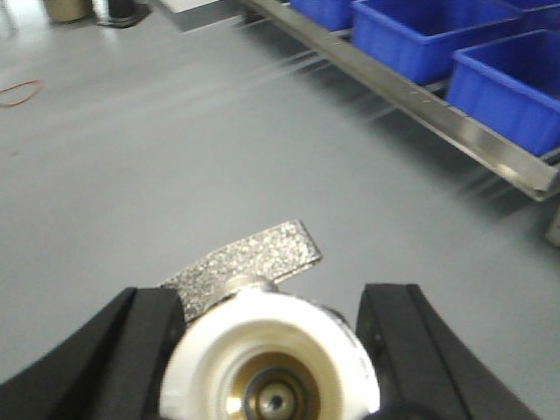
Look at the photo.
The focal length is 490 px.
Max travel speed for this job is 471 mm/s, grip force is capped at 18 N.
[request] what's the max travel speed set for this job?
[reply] 471 mm/s
[request] Between the spot near (249, 260) and the point at (269, 59), what's the distance (centimetres)?
[reply] 215
[request] distance from camera to the point at (508, 224) (centimetres)?
[reply] 159
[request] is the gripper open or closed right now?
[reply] Open, fingers apart
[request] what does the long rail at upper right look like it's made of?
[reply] It looks like metal.
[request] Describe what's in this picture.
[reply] A wrist view over a smooth grey surface, with blue bins at the top right, a speckled grey strip near the bottom and a round white part with a brass-coloured centre by the black gripper fingers.
[request] Could you estimate how far the point at (91, 11) is from the camera (centimetres)?
[reply] 267
